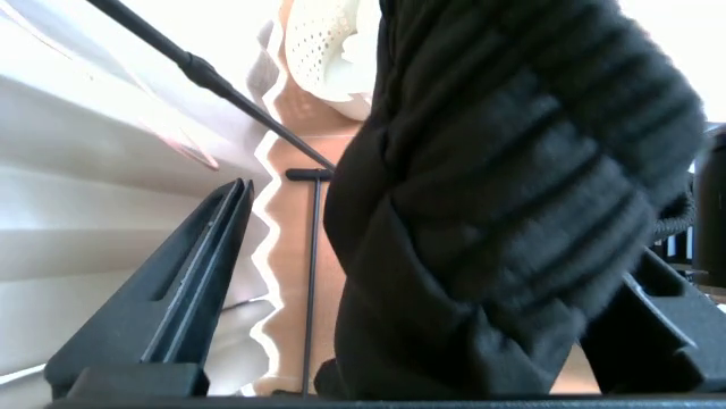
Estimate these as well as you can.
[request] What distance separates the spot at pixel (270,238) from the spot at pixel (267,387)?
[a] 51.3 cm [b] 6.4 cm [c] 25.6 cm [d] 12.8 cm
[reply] a
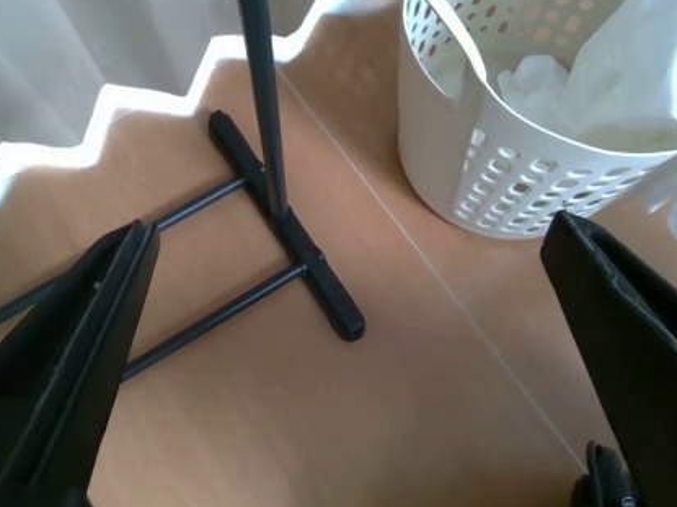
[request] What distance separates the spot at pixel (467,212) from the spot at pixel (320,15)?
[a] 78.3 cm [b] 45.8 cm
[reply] b
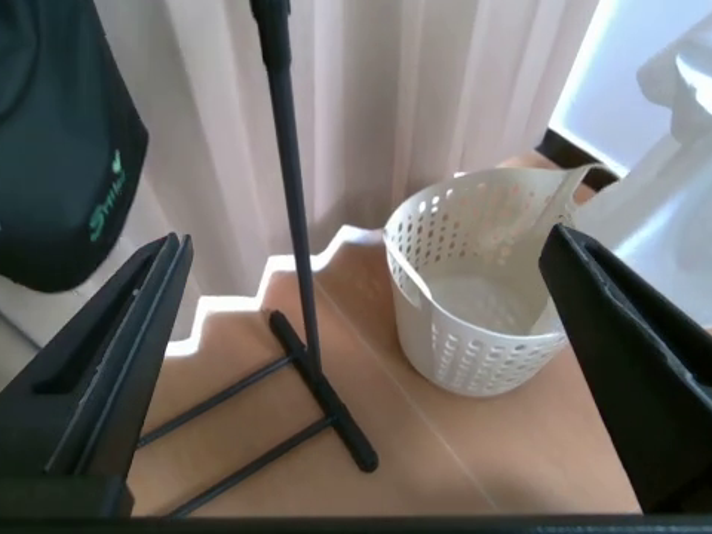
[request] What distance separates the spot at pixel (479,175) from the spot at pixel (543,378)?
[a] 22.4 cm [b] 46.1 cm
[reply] b
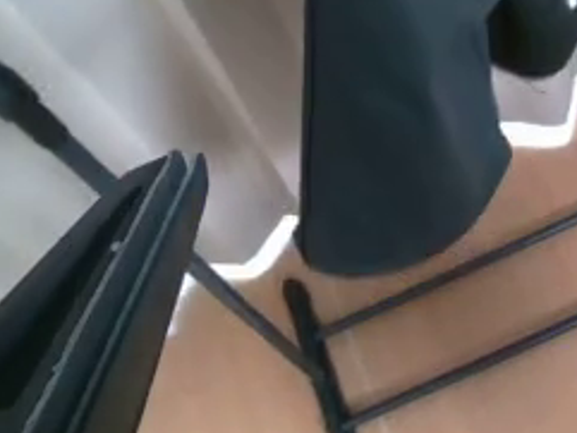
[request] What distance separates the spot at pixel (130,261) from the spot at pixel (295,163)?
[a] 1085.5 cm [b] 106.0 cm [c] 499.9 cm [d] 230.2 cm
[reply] b
